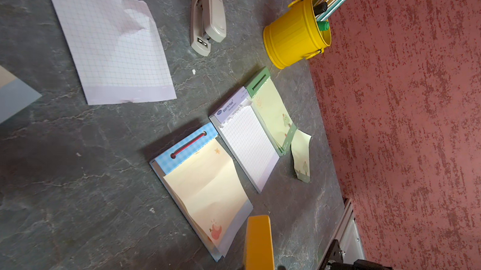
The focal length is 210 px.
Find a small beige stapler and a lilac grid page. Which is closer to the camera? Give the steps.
Small beige stapler: at (207, 12), depth ≈ 27.2 cm
Lilac grid page: at (108, 24), depth ≈ 20.7 cm
Compare the depths: 20.7 < 27.2
Answer: lilac grid page
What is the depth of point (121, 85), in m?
0.212
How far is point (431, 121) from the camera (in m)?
0.560
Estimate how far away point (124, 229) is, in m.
0.197
